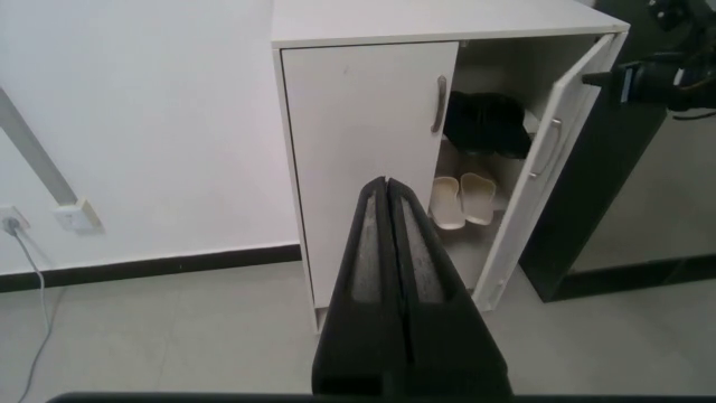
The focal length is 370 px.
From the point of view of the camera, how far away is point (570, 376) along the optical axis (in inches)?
34.03

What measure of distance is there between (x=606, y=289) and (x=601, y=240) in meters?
0.276

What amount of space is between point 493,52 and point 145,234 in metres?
0.920

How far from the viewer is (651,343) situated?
36.61 inches

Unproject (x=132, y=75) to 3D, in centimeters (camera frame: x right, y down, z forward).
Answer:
(-41.6, -23.9, 67.4)

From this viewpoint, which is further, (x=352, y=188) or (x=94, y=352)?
(x=94, y=352)

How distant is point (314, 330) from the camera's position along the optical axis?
88.2 cm

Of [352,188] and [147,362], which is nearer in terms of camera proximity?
[352,188]

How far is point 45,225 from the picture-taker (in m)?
0.871

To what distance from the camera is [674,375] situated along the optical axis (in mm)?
879

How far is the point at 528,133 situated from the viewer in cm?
65.0

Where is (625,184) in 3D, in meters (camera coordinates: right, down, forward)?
(0.507, -0.040, 0.694)

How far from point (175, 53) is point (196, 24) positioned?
69 mm

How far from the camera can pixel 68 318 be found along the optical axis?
93.9cm

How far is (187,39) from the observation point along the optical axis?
25.47 inches

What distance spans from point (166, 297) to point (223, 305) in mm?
160

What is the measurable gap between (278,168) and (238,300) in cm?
38.2

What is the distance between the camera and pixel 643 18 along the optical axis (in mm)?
605

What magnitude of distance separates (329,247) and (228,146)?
330mm

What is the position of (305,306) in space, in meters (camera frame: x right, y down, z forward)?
(-0.137, 0.265, 0.969)
